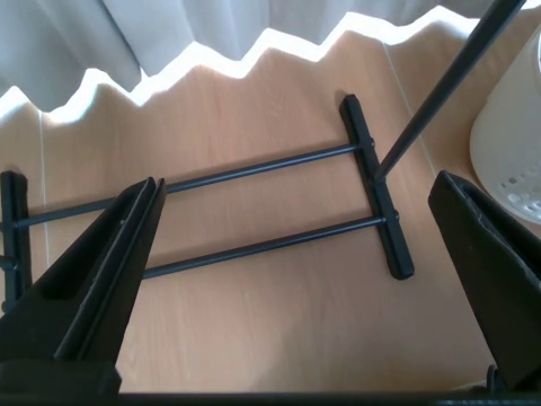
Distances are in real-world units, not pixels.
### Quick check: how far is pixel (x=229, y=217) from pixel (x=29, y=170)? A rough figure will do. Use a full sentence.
The real-world distance between pixel (x=229, y=217) and pixel (x=29, y=170) is approximately 18 in.

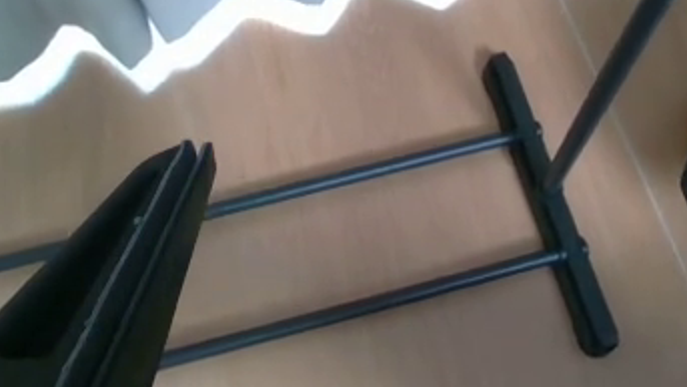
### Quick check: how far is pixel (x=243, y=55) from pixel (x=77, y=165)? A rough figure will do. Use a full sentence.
The real-world distance between pixel (x=243, y=55) and pixel (x=77, y=165) is approximately 11 in.

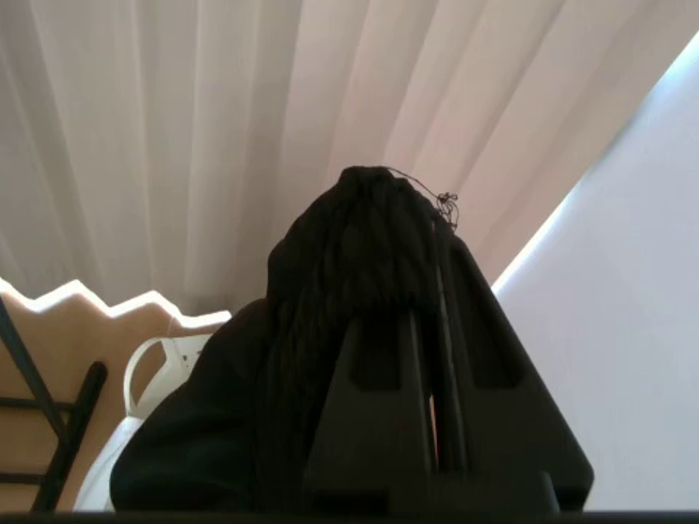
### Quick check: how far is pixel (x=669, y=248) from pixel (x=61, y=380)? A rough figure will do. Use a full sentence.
The real-world distance between pixel (x=669, y=248) and pixel (x=61, y=380) is approximately 55 in.

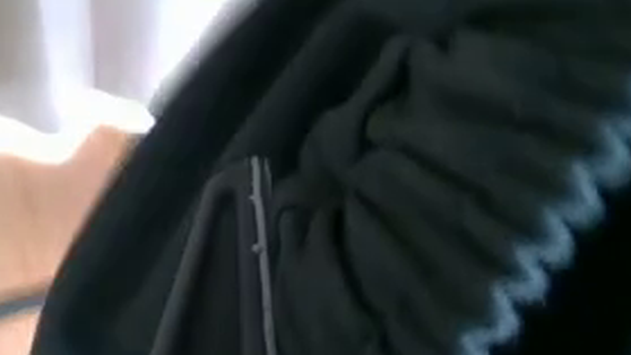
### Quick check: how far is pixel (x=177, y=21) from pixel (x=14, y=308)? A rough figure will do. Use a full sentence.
The real-world distance between pixel (x=177, y=21) and pixel (x=14, y=308) is approximately 21 in.

